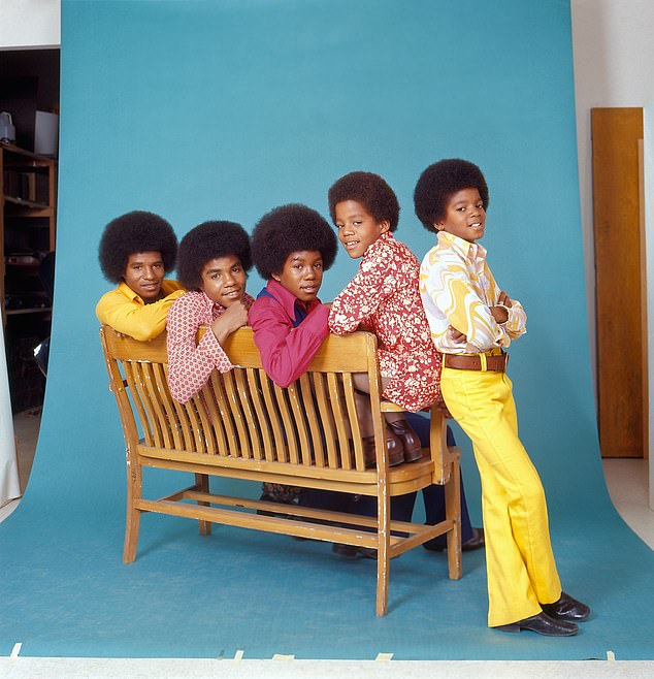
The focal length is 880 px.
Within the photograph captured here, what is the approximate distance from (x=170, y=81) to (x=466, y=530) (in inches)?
119

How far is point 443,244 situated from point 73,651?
5.56 ft

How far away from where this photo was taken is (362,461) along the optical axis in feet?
9.58

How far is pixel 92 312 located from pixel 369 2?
2296 mm

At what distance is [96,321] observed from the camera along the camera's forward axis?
480 centimetres

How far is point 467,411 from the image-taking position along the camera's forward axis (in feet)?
9.05

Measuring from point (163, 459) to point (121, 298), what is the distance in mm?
670

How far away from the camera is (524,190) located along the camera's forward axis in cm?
471

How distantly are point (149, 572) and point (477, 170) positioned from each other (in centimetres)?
195

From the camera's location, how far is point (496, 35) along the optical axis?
4.77m

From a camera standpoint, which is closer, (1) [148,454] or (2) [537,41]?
(1) [148,454]

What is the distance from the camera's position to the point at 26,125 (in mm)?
7773

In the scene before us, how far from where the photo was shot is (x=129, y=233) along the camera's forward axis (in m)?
3.64

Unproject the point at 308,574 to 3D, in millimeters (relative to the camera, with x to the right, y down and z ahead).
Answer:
(-69, 896, 3348)

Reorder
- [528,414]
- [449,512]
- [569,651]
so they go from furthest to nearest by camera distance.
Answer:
[528,414], [449,512], [569,651]

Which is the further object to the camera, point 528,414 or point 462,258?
point 528,414

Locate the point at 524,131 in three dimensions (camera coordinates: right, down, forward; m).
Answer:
(1.07, -1.12, 4.74)

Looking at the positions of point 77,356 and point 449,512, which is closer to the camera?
point 449,512

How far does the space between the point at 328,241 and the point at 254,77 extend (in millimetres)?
2088

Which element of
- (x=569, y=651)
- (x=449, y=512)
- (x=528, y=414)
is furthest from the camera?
(x=528, y=414)

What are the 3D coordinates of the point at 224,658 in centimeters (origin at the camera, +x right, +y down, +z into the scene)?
(-30, 94, 257)

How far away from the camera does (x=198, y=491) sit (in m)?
3.83

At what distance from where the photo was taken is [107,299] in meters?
3.54
